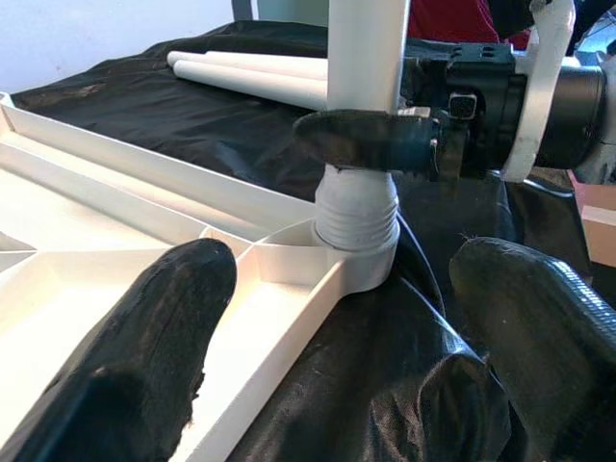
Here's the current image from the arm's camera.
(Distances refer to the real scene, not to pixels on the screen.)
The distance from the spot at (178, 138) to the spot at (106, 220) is 0.164 meters.
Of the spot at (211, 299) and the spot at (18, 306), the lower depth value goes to the spot at (211, 299).
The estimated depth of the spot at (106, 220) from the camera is 0.296 meters.
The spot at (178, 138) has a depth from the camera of 0.430 meters.
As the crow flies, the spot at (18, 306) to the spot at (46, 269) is 0.025 meters.
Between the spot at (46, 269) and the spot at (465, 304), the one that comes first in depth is the spot at (465, 304).
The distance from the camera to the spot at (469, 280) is 0.094 meters.
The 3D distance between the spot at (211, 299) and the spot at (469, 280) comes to 0.060 meters.
